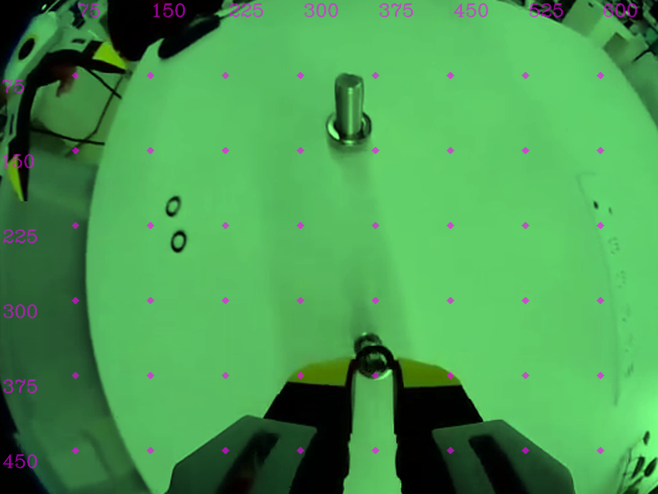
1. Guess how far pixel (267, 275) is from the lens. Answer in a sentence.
It's 7.4 inches away.
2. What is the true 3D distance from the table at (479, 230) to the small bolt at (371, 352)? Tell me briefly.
Straight line: 5.2 inches.
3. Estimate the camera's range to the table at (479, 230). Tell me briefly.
Looks like 7.1 inches.
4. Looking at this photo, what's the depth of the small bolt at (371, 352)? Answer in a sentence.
It's 4.8 inches away.
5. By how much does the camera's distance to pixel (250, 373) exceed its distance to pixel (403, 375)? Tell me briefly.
About 3.3 inches.
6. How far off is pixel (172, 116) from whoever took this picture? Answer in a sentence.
Pixel (172, 116) sits about 9.3 inches away.
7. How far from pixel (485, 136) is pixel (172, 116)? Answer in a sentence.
My estimate is 13.2 inches.
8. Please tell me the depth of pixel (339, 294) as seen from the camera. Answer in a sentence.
I'd estimate 7.1 inches.
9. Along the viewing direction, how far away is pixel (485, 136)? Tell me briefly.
7.9 inches, roughly.
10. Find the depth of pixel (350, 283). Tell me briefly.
Approximately 7.1 inches.
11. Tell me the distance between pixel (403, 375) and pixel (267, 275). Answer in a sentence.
That's roughly 5.0 inches.
